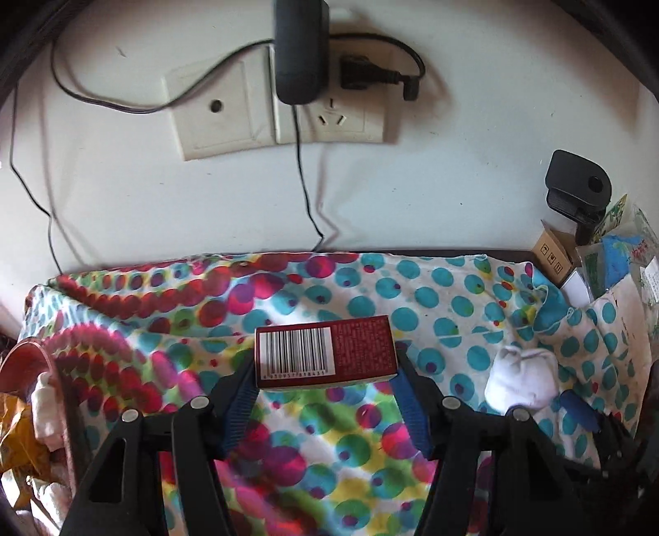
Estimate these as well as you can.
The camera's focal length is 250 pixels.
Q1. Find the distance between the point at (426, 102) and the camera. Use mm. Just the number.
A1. 153

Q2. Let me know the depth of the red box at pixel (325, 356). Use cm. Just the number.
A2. 9.8

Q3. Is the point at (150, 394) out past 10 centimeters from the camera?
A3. yes

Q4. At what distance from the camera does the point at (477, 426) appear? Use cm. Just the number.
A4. 5.5

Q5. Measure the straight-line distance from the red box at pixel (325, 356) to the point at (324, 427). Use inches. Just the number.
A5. 3.4

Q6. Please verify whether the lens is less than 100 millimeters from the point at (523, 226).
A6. no

